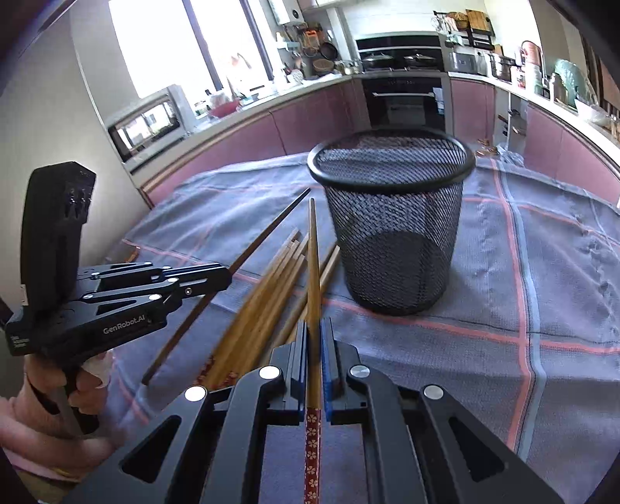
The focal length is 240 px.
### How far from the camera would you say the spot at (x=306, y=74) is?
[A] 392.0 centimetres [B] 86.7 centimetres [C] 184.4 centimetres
C

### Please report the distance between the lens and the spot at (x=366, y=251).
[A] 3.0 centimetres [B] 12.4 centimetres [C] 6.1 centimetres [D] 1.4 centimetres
B

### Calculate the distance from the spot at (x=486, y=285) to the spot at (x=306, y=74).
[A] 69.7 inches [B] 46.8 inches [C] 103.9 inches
C

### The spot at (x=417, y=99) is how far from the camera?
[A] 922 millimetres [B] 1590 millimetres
B

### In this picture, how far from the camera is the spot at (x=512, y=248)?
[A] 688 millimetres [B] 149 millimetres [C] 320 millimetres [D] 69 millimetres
B

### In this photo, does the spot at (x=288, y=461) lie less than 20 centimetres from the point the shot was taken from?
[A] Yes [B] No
A

